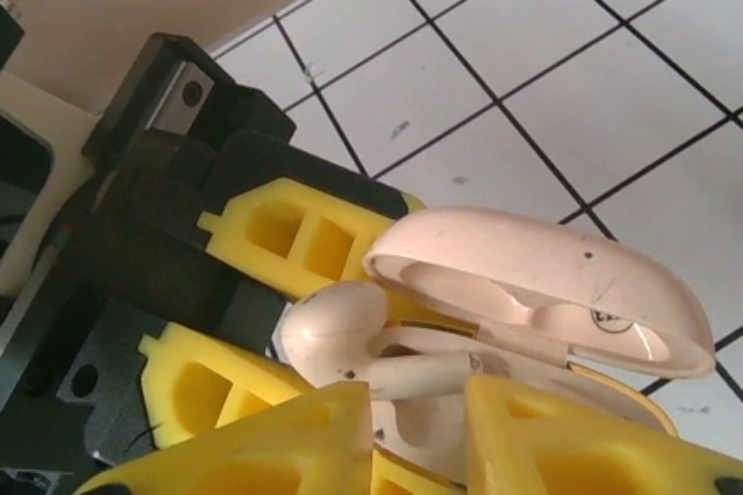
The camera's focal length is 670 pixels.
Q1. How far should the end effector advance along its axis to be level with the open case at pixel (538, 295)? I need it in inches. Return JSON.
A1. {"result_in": 0.3}

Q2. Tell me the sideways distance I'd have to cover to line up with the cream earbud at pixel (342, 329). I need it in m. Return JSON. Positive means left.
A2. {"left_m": 0.011}

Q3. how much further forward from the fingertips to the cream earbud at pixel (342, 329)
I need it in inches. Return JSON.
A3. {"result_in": 0.4}

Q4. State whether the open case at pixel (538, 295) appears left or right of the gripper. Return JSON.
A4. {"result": "right"}

